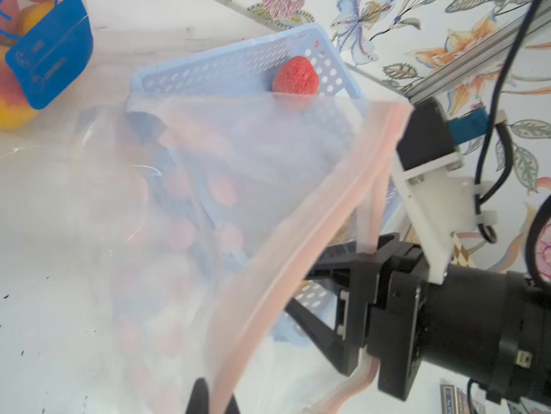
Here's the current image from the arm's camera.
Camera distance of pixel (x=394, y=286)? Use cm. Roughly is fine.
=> 18 centimetres
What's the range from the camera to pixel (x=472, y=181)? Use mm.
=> 201 millimetres
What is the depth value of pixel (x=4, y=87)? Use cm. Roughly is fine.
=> 18 centimetres
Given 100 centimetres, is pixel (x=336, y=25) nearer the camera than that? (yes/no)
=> Yes
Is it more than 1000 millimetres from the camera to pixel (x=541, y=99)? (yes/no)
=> No
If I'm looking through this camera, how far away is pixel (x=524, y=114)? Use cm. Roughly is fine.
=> 75 centimetres
